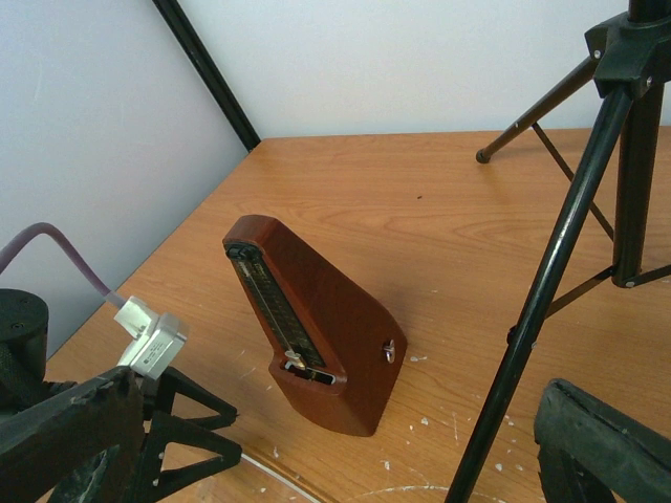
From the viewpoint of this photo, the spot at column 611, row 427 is 71 mm away.
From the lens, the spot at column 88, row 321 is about 655 mm away.
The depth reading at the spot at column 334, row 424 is 355 mm.
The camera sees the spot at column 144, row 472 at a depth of 289 mm.
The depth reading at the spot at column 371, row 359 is 346 mm.
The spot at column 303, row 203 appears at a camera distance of 643 mm.
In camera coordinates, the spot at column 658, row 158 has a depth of 429 mm.
